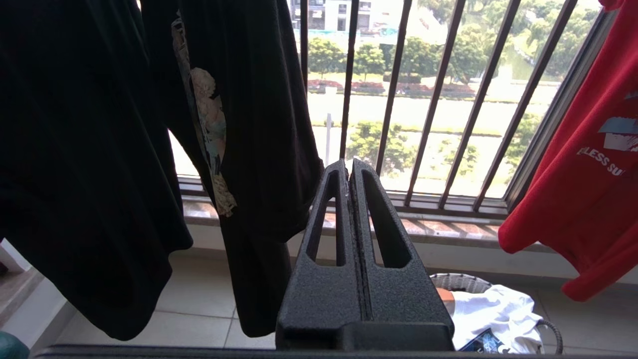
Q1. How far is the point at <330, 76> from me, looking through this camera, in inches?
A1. 44.5 inches

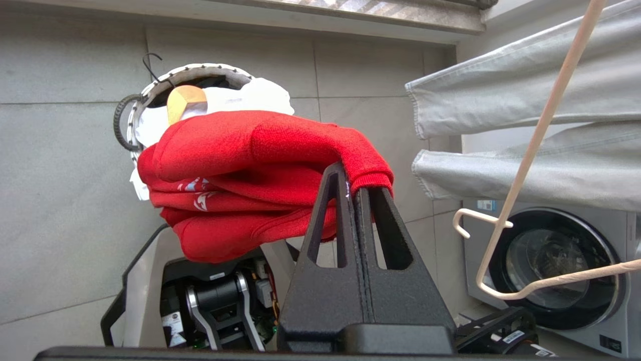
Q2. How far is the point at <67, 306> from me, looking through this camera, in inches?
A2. 41.2 inches

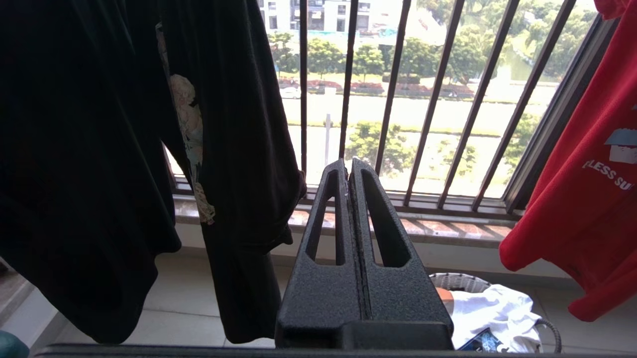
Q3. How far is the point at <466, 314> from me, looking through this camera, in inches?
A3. 38.6 inches

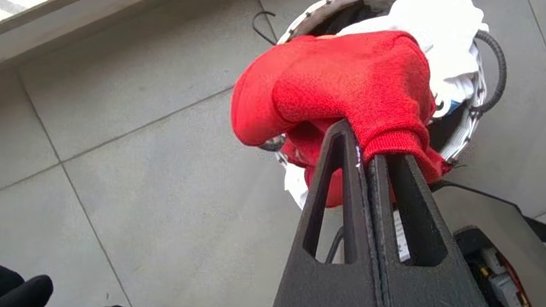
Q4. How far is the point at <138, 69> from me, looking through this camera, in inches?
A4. 46.8 inches

